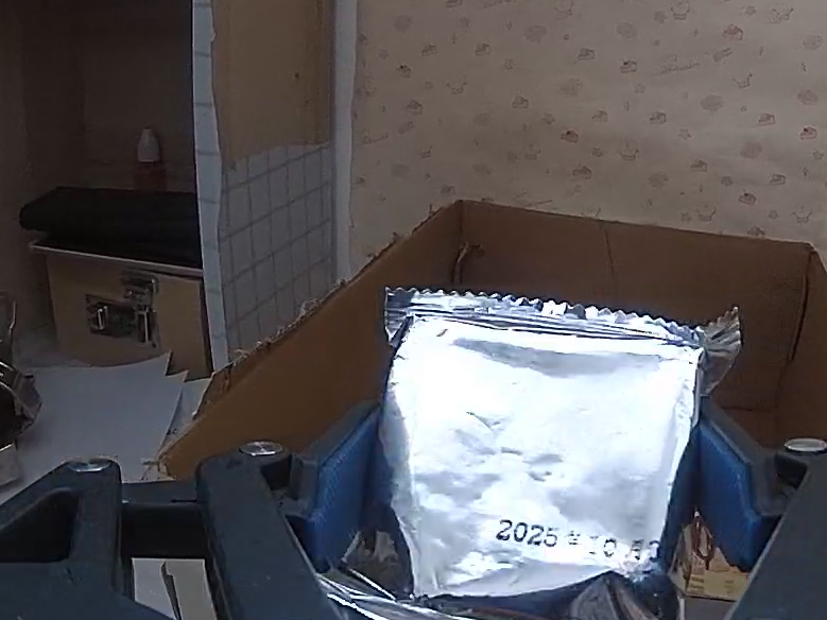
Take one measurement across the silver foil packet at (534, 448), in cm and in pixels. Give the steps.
Actual size ≈ 5.0 cm
Opposite edges: (381, 441), (683, 455)
Size in the image = √((683 − 381)² + (455 − 441)²) = 302 px
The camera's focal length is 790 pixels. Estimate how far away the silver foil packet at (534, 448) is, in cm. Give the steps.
Distance from the camera = focal length × actual size / size in the image = 790 × 5.0 / 302 = 13.1 cm
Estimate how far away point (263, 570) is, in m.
0.070
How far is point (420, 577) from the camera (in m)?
0.112
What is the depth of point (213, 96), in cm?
35.9
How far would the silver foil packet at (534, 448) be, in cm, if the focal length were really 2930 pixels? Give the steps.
Distance from the camera = focal length × actual size / size in the image = 2930 × 5.0 / 302 = 48.5 cm
